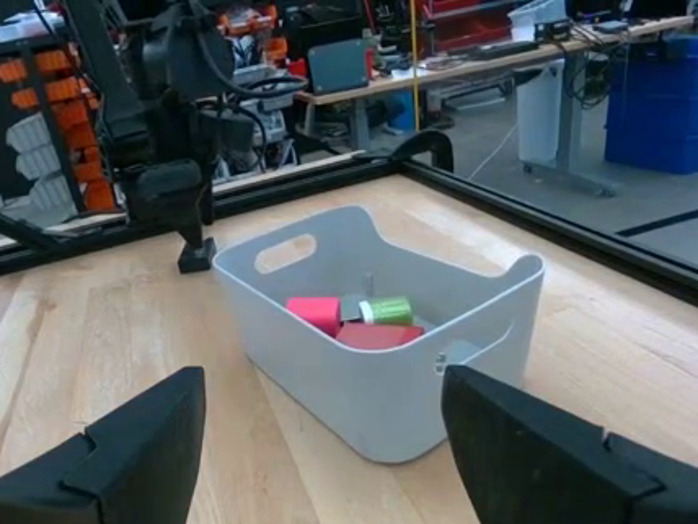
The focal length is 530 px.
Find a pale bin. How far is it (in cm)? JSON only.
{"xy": [463, 341], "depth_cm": 26.8}
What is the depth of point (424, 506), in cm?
26.2
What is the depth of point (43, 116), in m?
2.64
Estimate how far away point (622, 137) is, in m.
3.02
